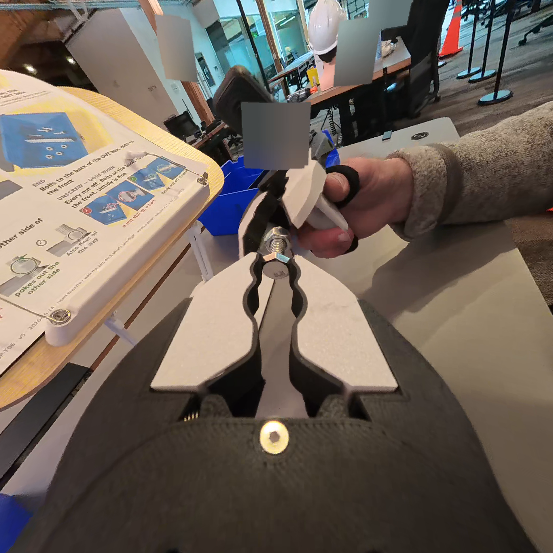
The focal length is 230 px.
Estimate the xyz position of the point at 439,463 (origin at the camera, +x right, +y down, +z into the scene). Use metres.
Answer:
(0.034, 0.039, 0.049)

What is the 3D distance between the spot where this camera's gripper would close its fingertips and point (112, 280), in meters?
0.138

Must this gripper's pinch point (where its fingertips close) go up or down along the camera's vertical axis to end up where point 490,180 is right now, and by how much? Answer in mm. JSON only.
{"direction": "up", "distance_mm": 96}

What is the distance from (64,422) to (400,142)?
823 mm

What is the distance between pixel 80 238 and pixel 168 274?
33.1 cm

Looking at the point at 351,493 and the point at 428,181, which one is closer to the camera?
the point at 351,493

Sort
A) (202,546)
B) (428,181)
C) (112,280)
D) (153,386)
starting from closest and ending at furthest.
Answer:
(202,546) → (153,386) → (112,280) → (428,181)

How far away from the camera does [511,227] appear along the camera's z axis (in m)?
1.196

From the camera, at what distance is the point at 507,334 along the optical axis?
206mm

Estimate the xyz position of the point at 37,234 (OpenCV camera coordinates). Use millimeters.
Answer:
(-203, -35, 197)

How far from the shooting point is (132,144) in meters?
0.287

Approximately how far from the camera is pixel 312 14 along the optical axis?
1.255 meters

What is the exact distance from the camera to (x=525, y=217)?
3.956 ft

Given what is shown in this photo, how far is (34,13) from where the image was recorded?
3630 mm

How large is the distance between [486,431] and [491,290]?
0.137m

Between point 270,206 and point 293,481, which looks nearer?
point 293,481

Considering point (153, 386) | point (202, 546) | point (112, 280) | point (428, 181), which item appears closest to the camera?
point (202, 546)

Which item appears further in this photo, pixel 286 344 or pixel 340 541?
pixel 286 344

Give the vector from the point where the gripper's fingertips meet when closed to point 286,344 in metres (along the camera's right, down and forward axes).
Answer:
(0.012, 0.094, 0.144)

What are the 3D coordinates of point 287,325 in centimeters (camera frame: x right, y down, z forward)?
(1.5, 6.4, 30.5)

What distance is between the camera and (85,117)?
0.276 m

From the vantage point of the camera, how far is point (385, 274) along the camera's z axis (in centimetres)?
30.2

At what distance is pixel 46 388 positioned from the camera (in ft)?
1.347

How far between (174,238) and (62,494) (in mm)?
229

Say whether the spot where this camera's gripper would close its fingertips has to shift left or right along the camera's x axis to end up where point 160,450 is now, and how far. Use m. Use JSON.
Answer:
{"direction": "left", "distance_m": 0.023}

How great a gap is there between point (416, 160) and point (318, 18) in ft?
5.244

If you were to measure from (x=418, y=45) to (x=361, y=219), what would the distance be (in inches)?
77.29
